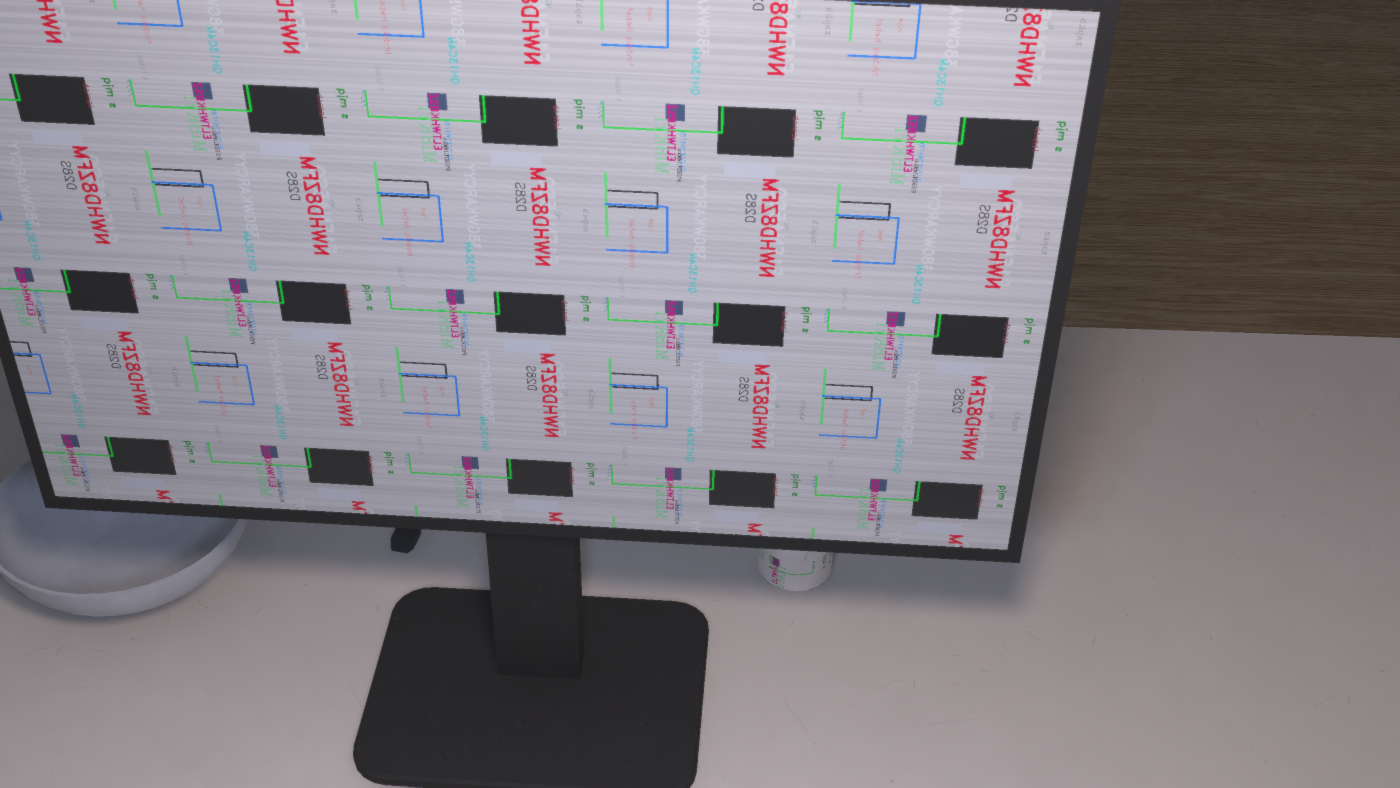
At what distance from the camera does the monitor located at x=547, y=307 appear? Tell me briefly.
About 37.3 in.
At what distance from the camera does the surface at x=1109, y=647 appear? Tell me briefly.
About 46.9 in.
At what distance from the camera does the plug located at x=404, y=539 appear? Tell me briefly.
About 49.3 in.
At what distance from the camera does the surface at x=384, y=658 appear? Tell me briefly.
About 45.7 in.
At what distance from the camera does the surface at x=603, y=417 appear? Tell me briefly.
About 39.1 in.
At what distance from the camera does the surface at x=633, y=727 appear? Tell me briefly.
About 43.9 in.
